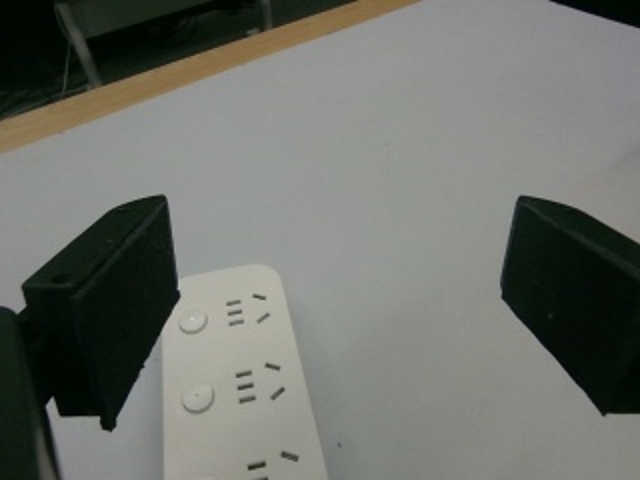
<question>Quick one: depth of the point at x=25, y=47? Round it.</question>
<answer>Roughly 61 inches.</answer>
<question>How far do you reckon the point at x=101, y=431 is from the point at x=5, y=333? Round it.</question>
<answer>Roughly 8 inches.</answer>
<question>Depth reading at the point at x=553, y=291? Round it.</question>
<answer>Roughly 3 inches.</answer>
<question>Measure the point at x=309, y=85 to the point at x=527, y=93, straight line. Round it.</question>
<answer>Roughly 9 inches.</answer>
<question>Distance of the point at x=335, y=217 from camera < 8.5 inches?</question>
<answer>No.</answer>
